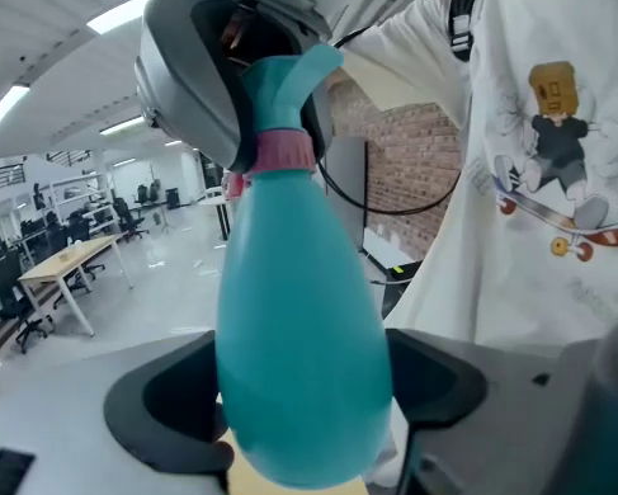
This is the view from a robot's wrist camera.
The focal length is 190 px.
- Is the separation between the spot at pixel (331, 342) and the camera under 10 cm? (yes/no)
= yes
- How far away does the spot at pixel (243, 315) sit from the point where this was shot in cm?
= 7.2
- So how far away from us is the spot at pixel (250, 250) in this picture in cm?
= 7.5
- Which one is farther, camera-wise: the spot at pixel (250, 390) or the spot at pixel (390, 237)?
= spot at pixel (390, 237)
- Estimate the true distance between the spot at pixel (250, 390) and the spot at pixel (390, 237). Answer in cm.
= 217.2
